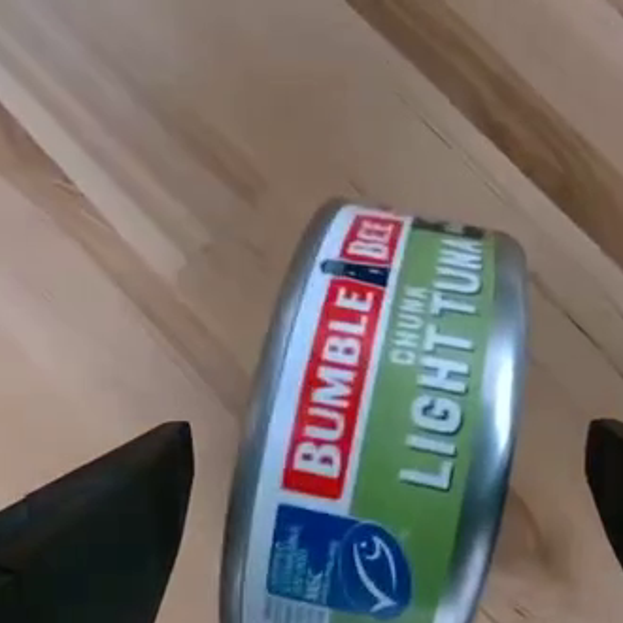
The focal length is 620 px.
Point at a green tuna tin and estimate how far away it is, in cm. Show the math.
Location: (376, 454)
Edge pixels: (245, 422), (508, 473)
Apparent span = √((508 − 245)² + (473 − 422)²) = 268 px
Actual span ≈ 3.5 cm
Depth = focal length × actual span ÷ apparent span = 620 × 3.5 ÷ 268 = 8.1 cm
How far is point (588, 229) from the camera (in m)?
0.15
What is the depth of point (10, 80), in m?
0.18
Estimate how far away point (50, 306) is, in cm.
17.4
